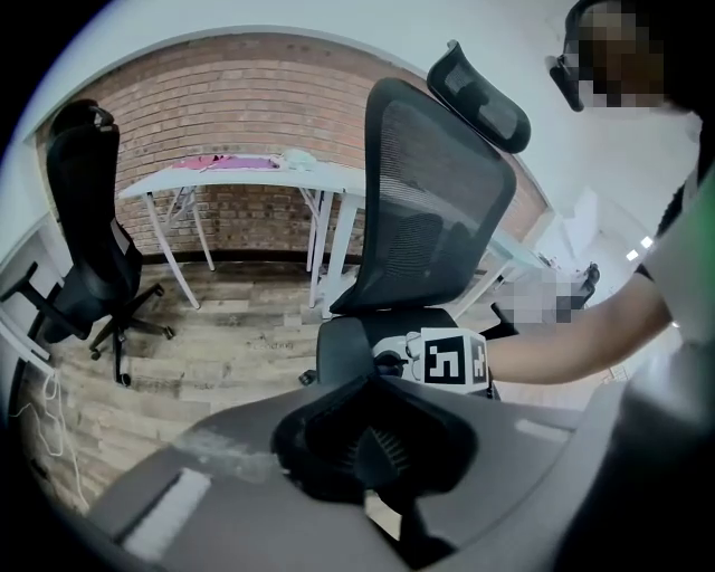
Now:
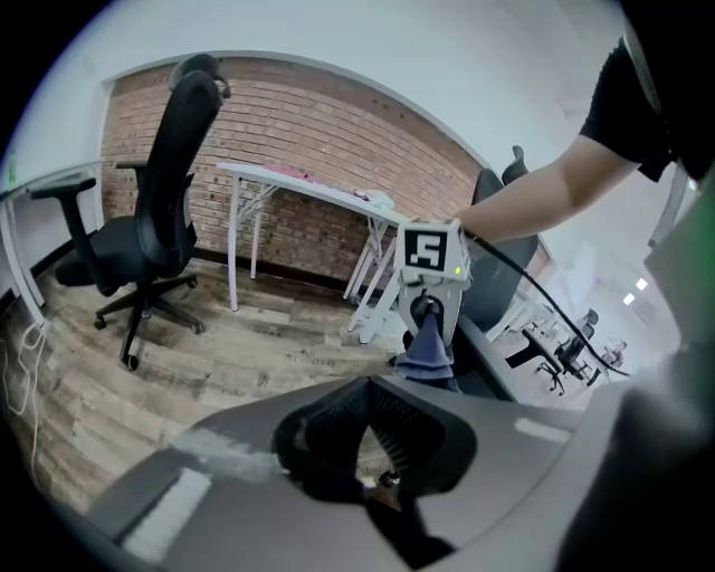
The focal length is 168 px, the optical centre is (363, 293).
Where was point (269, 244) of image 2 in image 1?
[219, 231]
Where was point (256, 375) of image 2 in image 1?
[221, 368]
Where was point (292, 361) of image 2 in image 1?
[251, 348]
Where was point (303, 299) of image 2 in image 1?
[263, 281]
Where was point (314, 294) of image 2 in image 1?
[276, 272]
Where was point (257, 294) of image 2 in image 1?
[217, 286]
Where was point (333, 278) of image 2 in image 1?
[292, 251]
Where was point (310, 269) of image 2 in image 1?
[266, 247]
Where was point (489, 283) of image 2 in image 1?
[432, 250]
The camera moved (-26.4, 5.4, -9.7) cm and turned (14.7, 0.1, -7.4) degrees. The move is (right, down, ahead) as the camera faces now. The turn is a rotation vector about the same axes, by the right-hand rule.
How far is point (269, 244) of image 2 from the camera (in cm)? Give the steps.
In image 1: (219, 231)
Lens distortion: too large to triangulate
Depth: about 108.4 cm
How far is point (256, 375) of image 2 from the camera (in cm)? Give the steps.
In image 1: (221, 368)
Lens distortion: too large to triangulate
Depth: about 62.1 cm
